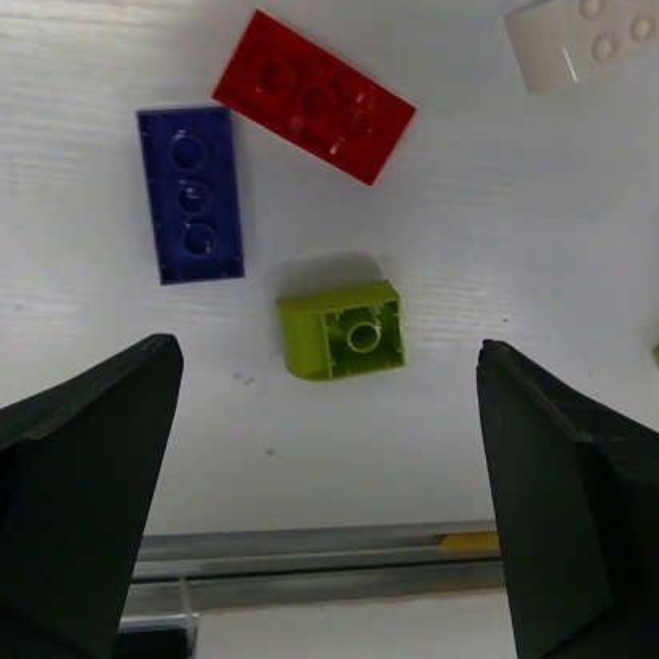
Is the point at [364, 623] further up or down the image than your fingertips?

down

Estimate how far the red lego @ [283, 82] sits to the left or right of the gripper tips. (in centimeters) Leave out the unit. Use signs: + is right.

-1.5

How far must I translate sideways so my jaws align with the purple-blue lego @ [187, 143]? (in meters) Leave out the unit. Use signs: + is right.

-0.050

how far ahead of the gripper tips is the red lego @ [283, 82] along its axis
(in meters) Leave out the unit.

0.101

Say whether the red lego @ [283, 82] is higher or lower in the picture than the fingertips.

higher

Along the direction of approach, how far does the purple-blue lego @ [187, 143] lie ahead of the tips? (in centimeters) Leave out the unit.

9.4

